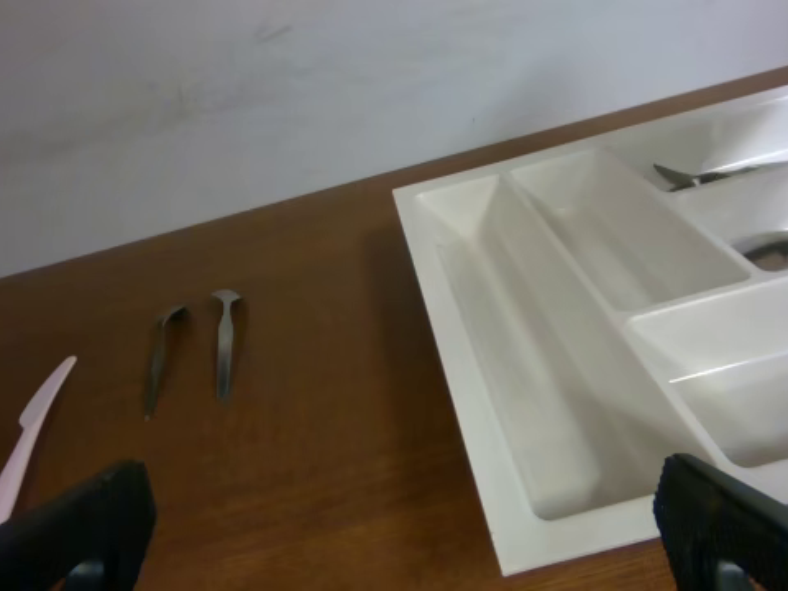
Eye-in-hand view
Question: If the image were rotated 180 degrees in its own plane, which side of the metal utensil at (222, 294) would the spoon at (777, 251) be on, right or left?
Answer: left

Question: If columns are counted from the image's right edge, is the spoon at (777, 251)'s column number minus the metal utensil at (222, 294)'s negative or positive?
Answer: negative

